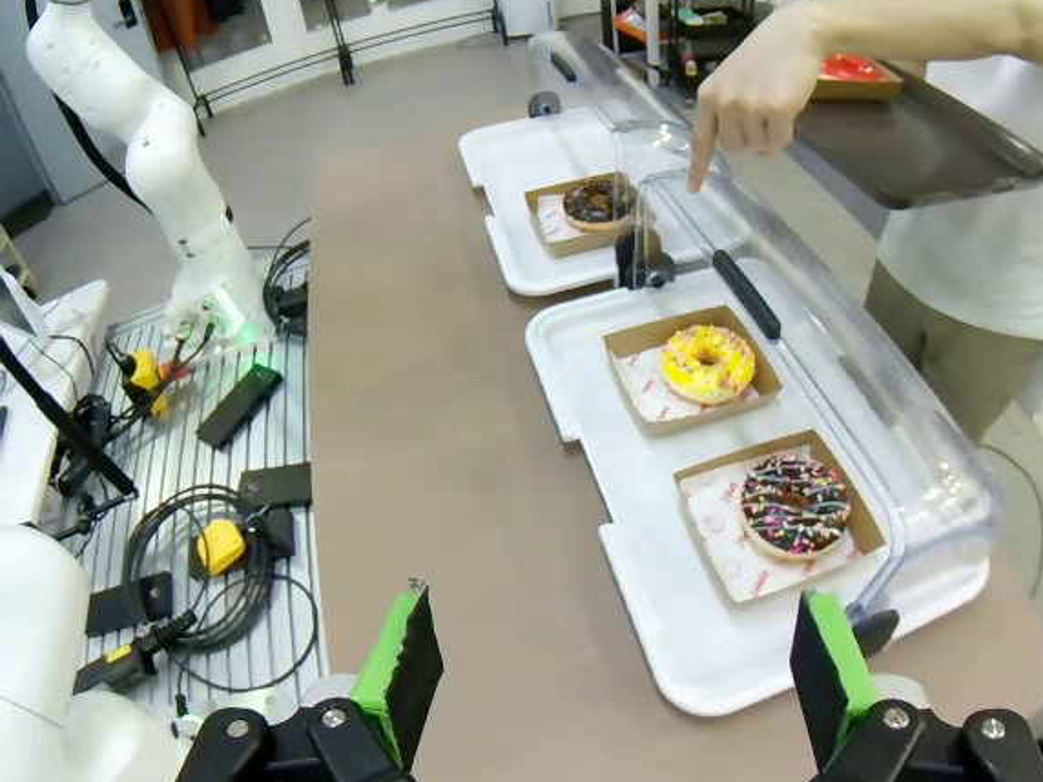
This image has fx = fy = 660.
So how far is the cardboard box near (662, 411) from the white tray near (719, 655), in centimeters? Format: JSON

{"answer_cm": 24.5}

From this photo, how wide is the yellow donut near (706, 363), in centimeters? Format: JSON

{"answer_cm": 9.0}

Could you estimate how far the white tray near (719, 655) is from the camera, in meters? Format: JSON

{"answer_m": 0.483}

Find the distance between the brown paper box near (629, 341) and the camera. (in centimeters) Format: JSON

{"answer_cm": 68.3}

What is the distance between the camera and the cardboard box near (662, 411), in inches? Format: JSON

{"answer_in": 24.9}

